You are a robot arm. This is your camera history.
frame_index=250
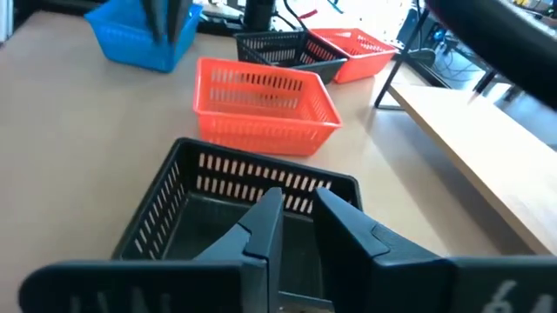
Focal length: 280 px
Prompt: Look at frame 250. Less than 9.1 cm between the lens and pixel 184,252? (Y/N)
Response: N.

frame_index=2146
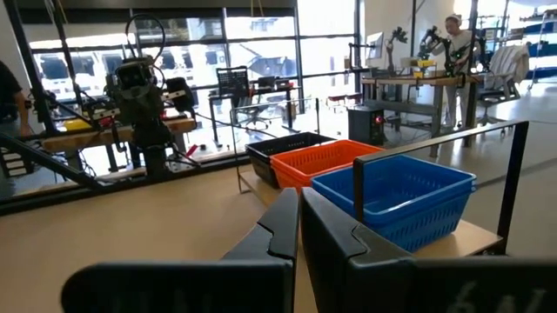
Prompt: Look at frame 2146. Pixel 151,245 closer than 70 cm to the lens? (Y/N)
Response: Y.

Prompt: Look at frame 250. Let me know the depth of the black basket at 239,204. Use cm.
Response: I'd say 26.9 cm.

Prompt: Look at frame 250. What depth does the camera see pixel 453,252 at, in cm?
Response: Maybe 29.2 cm.

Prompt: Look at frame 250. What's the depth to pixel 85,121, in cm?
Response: Somewhere near 30.0 cm.

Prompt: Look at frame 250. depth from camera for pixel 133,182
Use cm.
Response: It's roughly 26.1 cm from the lens.

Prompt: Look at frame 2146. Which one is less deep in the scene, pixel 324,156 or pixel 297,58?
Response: Pixel 324,156 is in front.

